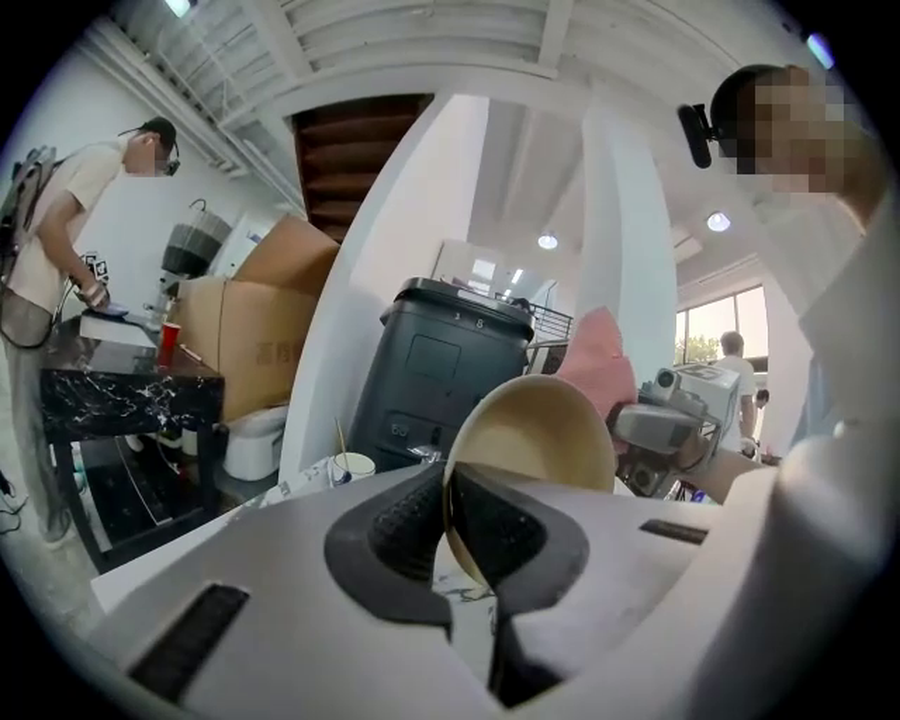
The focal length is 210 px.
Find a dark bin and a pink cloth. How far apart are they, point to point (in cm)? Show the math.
Dark bin: at (452, 343), depth ≈ 67.4 cm
Pink cloth: at (595, 366), depth ≈ 13.5 cm
Gap in the image plane ≈ 10.9 cm
Depth gap = 67.4 - 13.5 = 53.9 cm
Total distance = sqrt(gap in the image plane^2 + depth gap^2) = sqrt(10.9^2 + 53.9^2) = 55.0 cm
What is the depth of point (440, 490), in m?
0.095
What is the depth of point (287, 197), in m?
2.004
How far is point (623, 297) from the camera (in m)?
0.408
